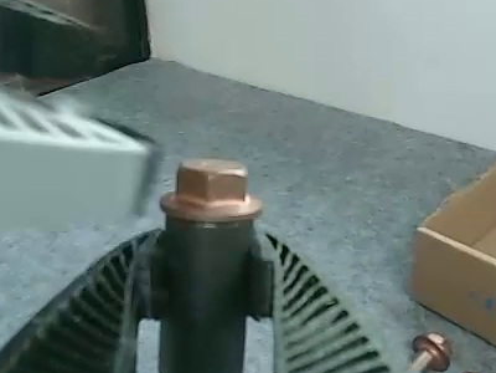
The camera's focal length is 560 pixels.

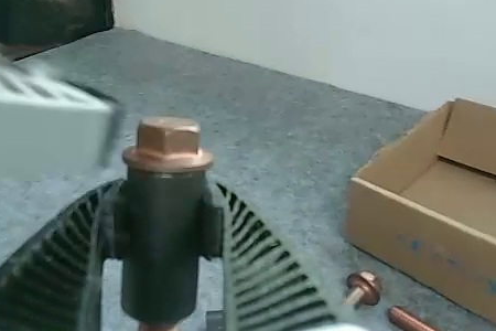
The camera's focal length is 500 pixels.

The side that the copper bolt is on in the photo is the right.
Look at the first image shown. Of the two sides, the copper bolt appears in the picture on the right.
